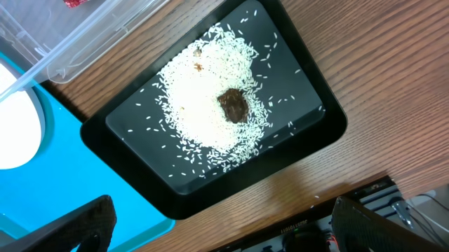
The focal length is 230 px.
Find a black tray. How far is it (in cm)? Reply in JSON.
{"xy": [179, 194], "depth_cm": 35.6}
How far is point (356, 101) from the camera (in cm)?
27.5
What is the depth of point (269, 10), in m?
0.234
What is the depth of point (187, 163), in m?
0.331
